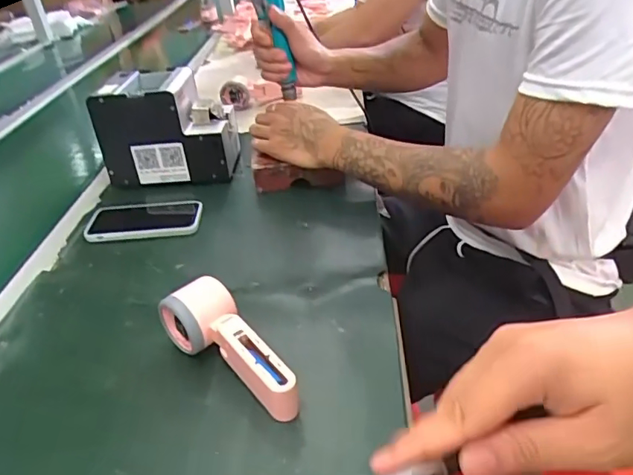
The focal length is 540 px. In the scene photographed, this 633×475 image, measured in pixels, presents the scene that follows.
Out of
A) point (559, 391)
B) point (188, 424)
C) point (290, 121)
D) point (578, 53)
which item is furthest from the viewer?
point (290, 121)

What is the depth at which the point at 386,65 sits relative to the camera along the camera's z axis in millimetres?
845

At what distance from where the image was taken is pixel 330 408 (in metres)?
0.434

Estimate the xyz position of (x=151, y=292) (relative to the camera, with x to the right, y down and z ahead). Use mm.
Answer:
(-178, 60, 578)

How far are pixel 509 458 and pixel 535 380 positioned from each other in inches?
1.53

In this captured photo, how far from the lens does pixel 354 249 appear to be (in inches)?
24.32

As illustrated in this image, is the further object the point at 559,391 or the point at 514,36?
the point at 514,36

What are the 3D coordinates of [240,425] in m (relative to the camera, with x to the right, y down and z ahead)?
(-0.060, 0.150, 0.429)

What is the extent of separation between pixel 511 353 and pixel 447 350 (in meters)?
0.464

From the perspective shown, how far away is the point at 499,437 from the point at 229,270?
0.398 metres

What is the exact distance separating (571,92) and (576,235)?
0.248 metres

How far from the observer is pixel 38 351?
510mm

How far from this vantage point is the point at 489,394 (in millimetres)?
251

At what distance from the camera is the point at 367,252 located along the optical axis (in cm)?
60.6

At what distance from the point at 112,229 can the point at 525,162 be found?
0.498m

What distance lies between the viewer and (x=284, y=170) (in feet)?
2.397

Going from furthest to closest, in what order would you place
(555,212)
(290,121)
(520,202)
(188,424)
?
(290,121), (555,212), (520,202), (188,424)

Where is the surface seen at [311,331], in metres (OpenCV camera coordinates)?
(-0.005, 0.091, 0.521)

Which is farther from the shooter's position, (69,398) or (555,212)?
(555,212)

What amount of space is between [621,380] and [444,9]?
0.685 meters

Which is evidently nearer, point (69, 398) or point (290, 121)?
point (69, 398)

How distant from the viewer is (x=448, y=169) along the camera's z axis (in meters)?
0.601

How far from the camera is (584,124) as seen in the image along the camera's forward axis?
0.528 metres
